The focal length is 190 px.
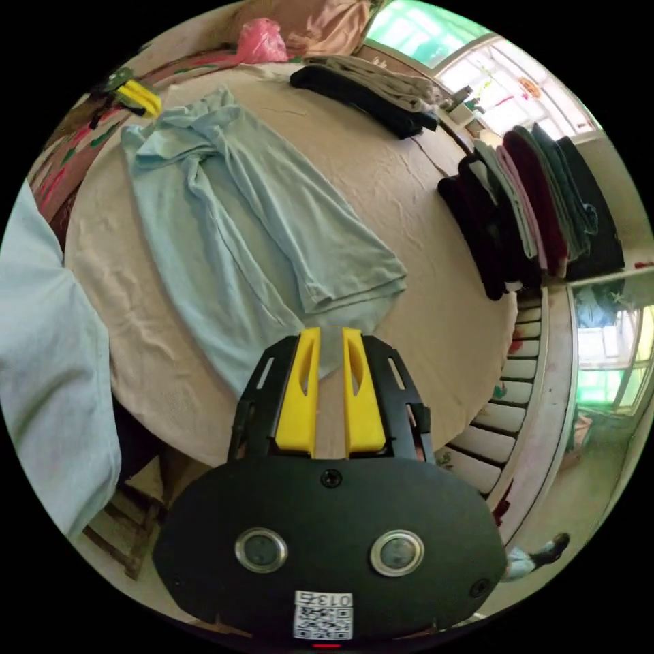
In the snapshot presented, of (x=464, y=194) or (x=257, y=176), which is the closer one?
(x=257, y=176)

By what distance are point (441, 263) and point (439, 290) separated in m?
0.06

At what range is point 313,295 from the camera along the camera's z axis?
23.8 centimetres

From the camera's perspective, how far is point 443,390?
32.0 centimetres

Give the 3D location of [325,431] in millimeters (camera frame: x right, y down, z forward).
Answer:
(2, 136, 241)

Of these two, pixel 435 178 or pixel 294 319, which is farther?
pixel 435 178

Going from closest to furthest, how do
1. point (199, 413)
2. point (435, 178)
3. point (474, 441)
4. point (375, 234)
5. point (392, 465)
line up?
point (392, 465) < point (199, 413) < point (375, 234) < point (435, 178) < point (474, 441)

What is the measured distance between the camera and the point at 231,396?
0.20 meters

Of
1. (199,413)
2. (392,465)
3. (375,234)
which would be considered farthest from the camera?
(375,234)

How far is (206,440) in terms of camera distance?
0.633 feet

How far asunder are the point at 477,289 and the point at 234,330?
0.53 metres

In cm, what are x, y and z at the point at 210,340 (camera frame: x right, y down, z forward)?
(-12.9, 1.1, 19.3)

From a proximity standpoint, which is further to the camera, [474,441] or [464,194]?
[474,441]

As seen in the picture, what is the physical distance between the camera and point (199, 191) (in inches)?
7.02

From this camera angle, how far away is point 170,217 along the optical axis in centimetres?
17.6

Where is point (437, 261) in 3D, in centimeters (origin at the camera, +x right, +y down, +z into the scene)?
(22.5, -14.0, 32.9)

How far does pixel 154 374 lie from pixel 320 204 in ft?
1.05

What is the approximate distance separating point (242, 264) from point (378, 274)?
185mm

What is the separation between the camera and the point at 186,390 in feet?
0.61

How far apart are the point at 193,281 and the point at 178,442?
20.5 cm

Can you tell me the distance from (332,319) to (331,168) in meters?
0.27

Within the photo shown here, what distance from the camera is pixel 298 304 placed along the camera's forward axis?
232mm

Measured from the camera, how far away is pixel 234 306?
0.20 m
